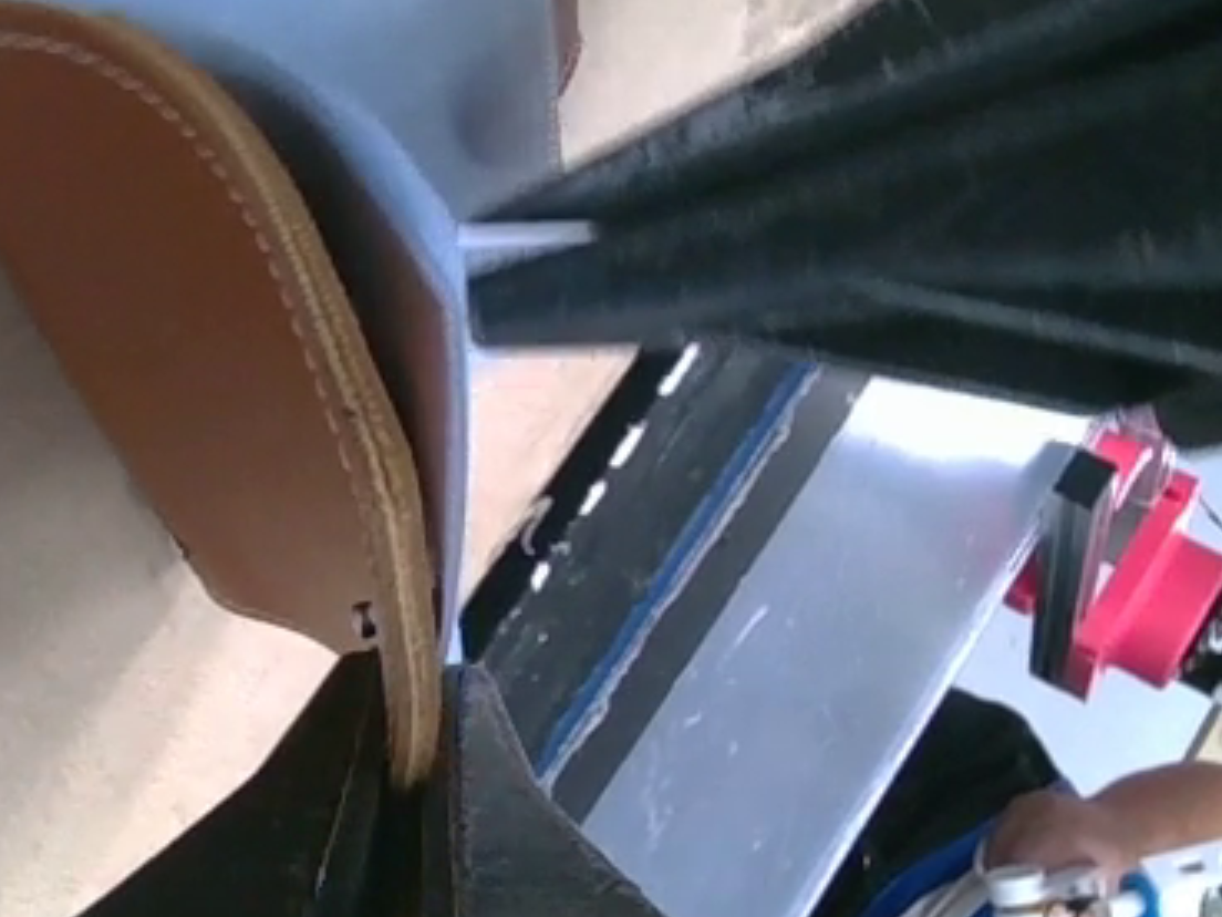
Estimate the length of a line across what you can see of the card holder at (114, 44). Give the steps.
Physical span: about 7.2 cm
Opposite edges: (73, 385), (565, 76)
Span in pixels = sqrt((565 - 73)^2 + (385 - 76)^2) = 581 px
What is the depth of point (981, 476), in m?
0.621
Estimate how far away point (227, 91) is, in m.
0.108
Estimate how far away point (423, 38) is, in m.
0.158
